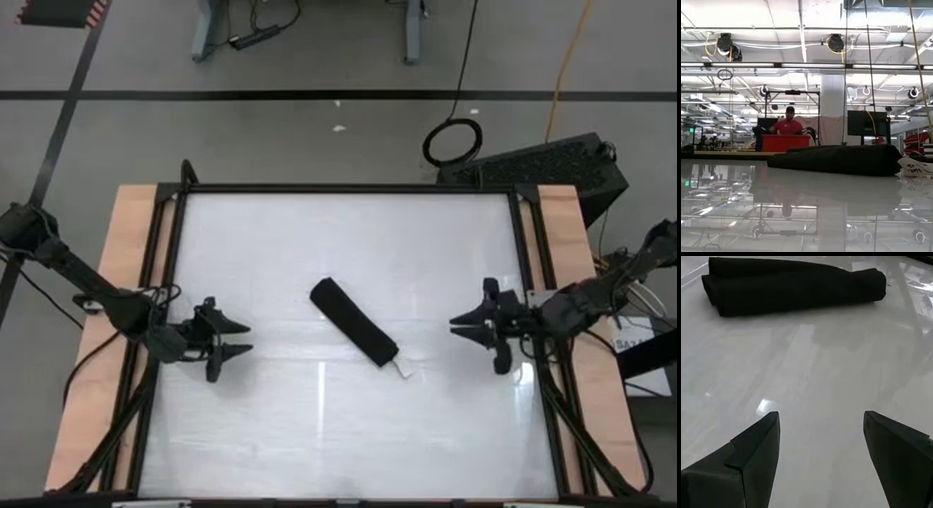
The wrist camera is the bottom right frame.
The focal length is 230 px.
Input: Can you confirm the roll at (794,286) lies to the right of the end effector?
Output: no
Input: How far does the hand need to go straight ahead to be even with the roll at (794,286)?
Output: about 7.8 inches
